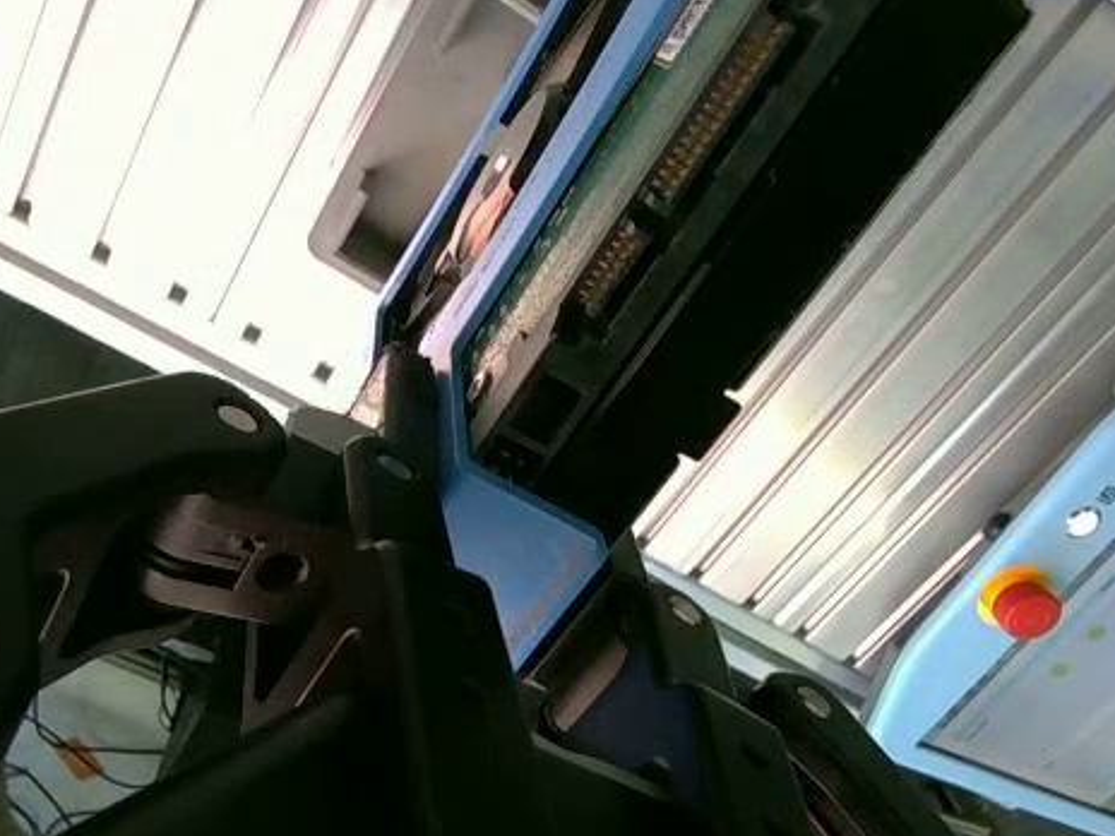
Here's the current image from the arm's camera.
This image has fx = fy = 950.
Measured across, the red button comes to 4 cm.
